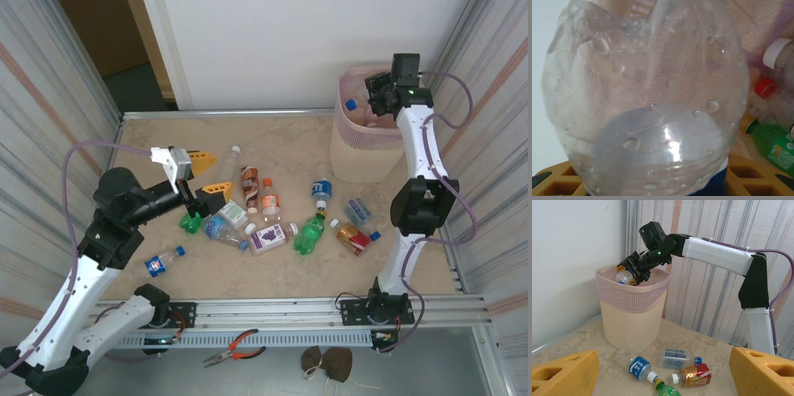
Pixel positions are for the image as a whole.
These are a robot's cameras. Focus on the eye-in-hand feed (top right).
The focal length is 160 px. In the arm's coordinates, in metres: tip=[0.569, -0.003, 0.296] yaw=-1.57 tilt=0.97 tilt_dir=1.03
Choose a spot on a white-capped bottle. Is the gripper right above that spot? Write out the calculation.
White-capped bottle: at (777, 53)
Spot straight below the gripper: (781, 117)
Offset right in the picture ≈ 0.001 m
Offset up in the picture ≈ 0.086 m
Picture right, in the arm's axes = (cos(yaw), sin(yaw)) = (cos(-1.57), sin(-1.57)) = (0.001, -1.000)
Picture up, in the arm's axes = (-sin(yaw), cos(yaw)) = (1.000, 0.001)
Move = offset right × picture right + offset up × picture up = 0.001 × (0.001, -1.000) + 0.086 × (1.000, 0.001) = (0.086, -0.001) m
Goal = tip + move = (0.569, -0.003) + (0.086, -0.001) = (0.655, -0.004) m
Length of the move = √(0.086² + (-0.001)²) = 0.086 m
Lined up (within 0.02 m)? 0.086 ≥ 0.02, so no
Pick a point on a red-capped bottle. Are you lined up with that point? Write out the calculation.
Red-capped bottle: at (766, 87)
Spot straight below the gripper: (781, 117)
Offset right in the picture ≈ -0.028 m
Offset up in the picture ≈ 0.043 m
Picture right, in the arm's axes = (cos(yaw), sin(yaw)) = (cos(-1.57), sin(-1.57)) = (0.001, -1.000)
Picture up, in the arm's axes = (-sin(yaw), cos(yaw)) = (1.000, 0.001)
Move = offset right × picture right + offset up × picture up = -0.028 × (0.001, -1.000) + 0.043 × (1.000, 0.001) = (0.043, 0.028) m
Goal = tip + move = (0.569, -0.003) + (0.043, 0.028) = (0.612, 0.025) m
Length of the move = √(0.043² + 0.028²) = 0.051 m
Lined up (within 0.02 m)? 0.051 ≥ 0.02, so no
